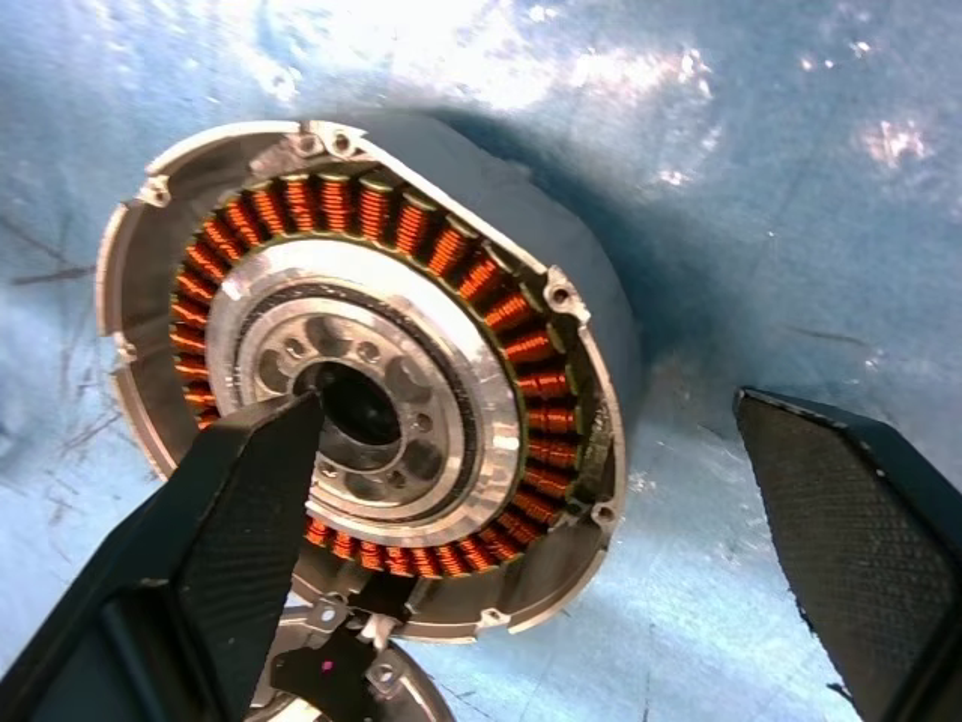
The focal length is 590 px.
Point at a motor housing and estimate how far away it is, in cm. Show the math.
Location: (363, 378)
Edges: (154, 162), (606, 547)
Apparent size = sqrt((606 - 154)^2 + (547 - 162)^2) = 594 px
Actual size: about 10.0 cm
Distance = focal length * actual size / apparent size = 590 * 10.0 / 594 = 9.9 cm
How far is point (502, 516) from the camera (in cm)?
10.3
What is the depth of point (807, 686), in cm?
13.1
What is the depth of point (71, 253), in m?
0.156
